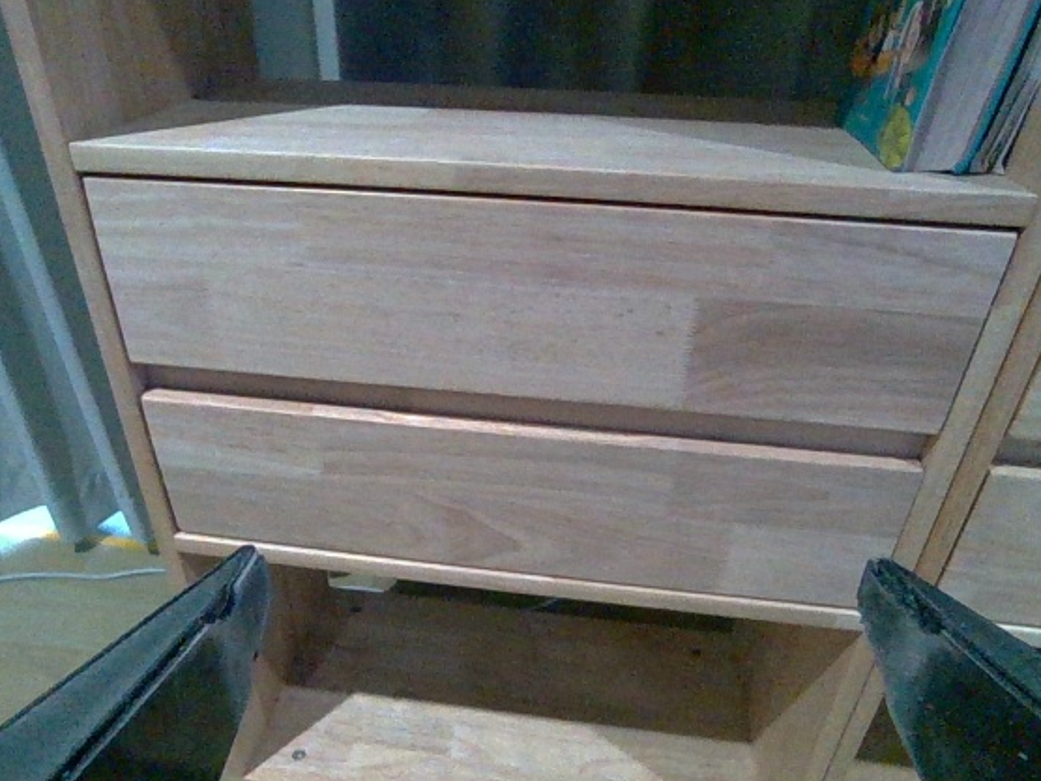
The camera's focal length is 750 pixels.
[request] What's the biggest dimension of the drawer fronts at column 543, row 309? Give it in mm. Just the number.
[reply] 537
